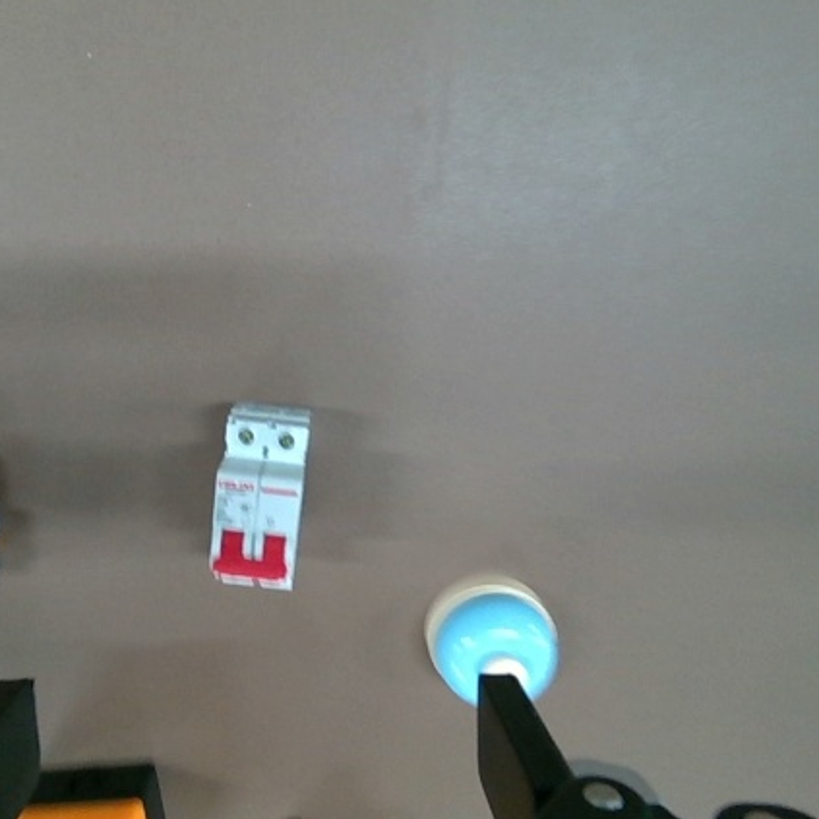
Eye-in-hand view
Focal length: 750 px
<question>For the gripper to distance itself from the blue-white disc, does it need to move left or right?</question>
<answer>Left</answer>
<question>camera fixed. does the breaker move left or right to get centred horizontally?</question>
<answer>Right</answer>
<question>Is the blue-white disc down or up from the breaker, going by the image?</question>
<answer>Down</answer>
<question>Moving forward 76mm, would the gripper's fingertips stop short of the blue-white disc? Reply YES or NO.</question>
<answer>YES</answer>
